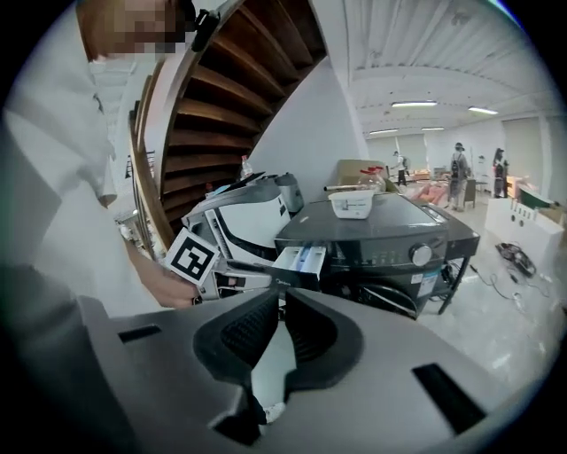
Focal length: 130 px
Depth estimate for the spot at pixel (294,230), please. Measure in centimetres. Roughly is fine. 54 cm.
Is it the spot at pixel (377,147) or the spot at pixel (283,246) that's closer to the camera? The spot at pixel (283,246).
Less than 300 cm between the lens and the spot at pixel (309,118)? Yes.
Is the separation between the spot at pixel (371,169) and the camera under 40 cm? No.
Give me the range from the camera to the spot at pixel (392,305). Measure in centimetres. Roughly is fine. 33 cm.
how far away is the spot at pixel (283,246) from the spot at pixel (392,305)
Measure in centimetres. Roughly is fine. 44 cm.
